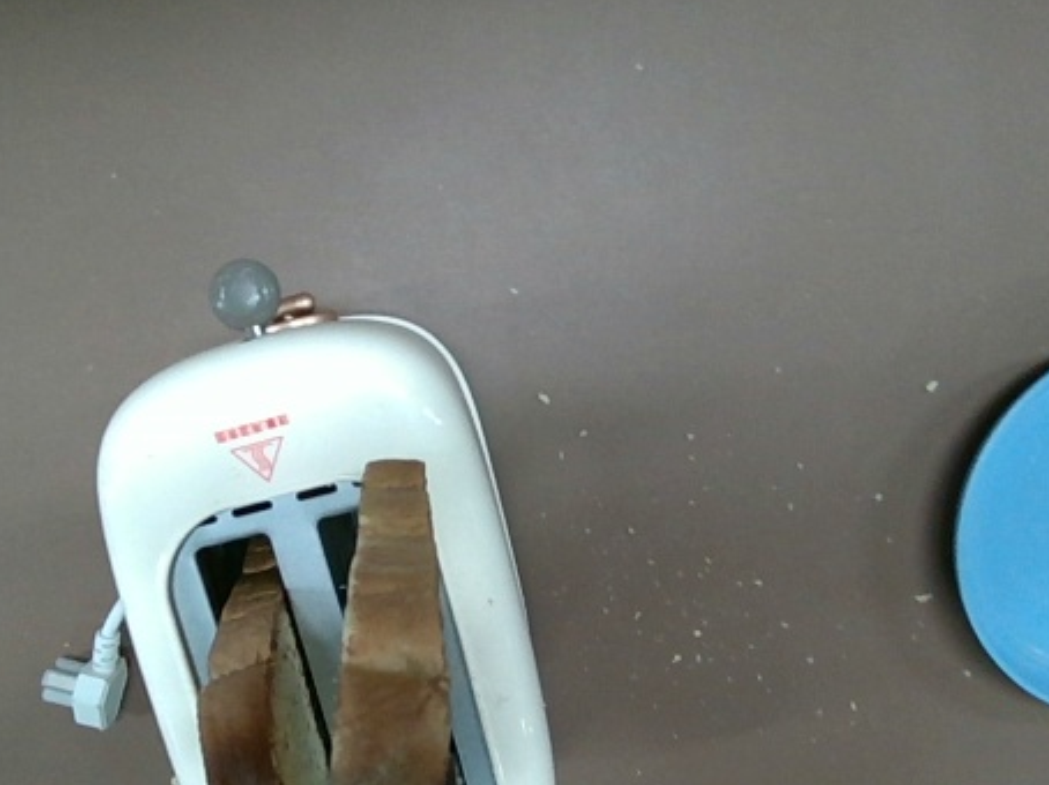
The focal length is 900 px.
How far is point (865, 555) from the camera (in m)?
0.46
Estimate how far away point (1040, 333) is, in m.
0.44
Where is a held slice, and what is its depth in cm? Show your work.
Position in the image: (391, 626)
Edge pixels: (343, 662), (447, 662)
Size in the image = 447 - 343 = 104 px
True size ≈ 1.7 cm
Distance = focal length × true size / size in the image = 900 × 1.7 / 104 = 14.7 cm
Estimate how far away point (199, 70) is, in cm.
41.9
